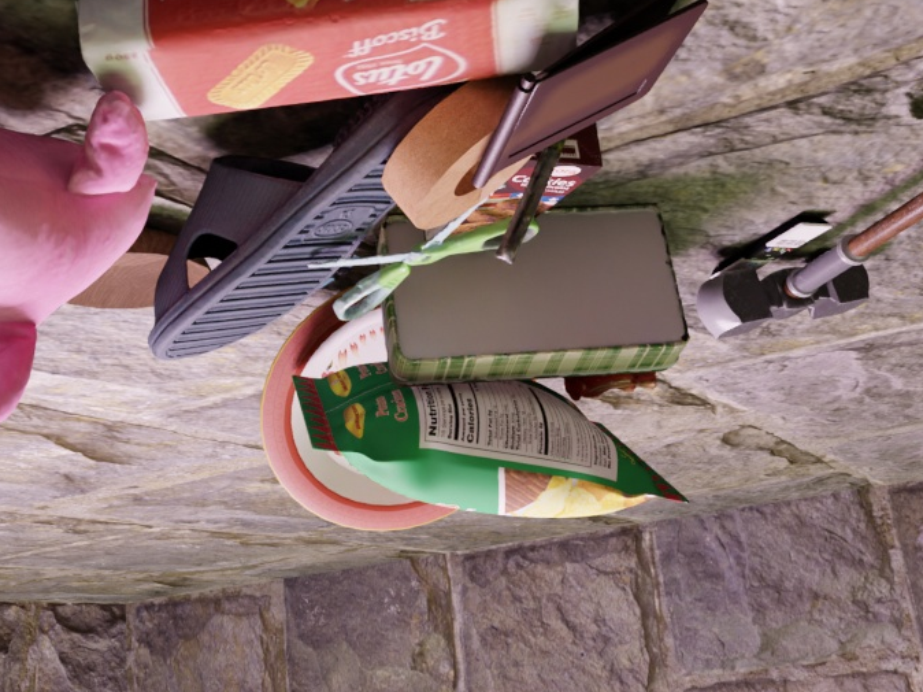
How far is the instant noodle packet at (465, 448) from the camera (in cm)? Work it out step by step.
Opposite edges: (309, 443), (678, 490)
True size across the line of sight ≈ 26.6 cm
Size in the image = √((678 − 309)² + (490 − 443)²) = 372 px
Focal length ≈ 1260 px
Distance = focal length × true size ÷ size in the image = 1260 × 26.6 ÷ 372 = 90.1 cm
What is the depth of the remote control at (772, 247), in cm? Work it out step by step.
Opposite edges: (712, 275), (830, 212)
True size across the line of sight ≈ 10.5 cm
Size in the image = √((830 − 712)² + (275 − 212)²) = 134 px
Distance = focal length × true size ÷ size in the image = 1260 × 10.5 ÷ 134 = 98.7 cm
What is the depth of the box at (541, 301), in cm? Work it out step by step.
Opposite edges: (384, 305), (679, 293)
True size across the line of sight ≈ 20.3 cm
Size in the image = √((679 − 384)² + (305 − 293)²) = 295 px
Distance = focal length × true size ÷ size in the image = 1260 × 20.3 ÷ 295 = 86.7 cm
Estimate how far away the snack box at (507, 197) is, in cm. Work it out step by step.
Opposite edges: (451, 239), (602, 154)
True size across the line of sight ≈ 10.8 cm
Size in the image = √((602 − 451)² + (239 − 154)²) = 173 px
Distance = focal length × true size ÷ size in the image = 1260 × 10.8 ÷ 173 = 78.7 cm
